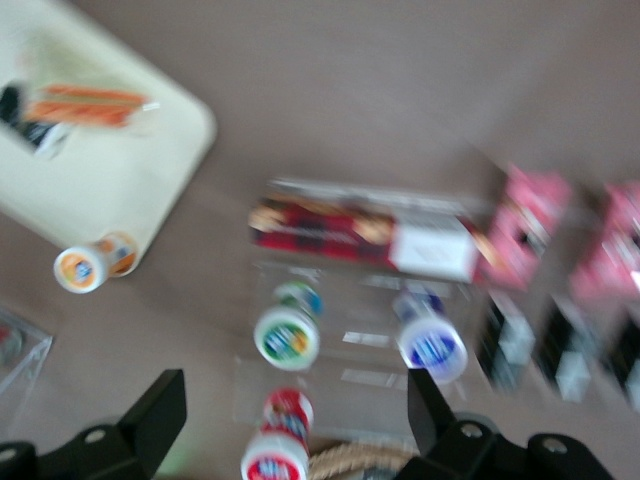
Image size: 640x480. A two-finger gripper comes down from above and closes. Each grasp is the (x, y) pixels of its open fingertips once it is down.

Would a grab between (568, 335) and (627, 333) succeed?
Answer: No

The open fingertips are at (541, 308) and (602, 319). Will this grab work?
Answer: Yes

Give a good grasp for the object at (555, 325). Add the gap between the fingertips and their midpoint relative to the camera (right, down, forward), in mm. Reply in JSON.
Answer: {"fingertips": [[523, 359], [598, 344]], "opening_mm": 76, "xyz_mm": [246, 117, 399]}

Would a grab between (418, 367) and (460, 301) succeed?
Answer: Yes

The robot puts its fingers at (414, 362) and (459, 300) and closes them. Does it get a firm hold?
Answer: Yes

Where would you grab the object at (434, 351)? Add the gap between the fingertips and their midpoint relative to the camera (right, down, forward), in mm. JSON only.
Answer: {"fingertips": [[384, 335], [469, 337]], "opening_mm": 82, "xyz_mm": [100, 93, 375]}

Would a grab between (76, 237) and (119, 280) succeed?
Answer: Yes

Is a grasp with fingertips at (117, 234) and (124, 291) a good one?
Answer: No

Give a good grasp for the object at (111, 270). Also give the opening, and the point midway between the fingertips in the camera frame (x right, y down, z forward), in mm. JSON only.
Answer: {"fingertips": [[76, 235], [111, 288]], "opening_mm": 76, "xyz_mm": [-284, 28, 473]}

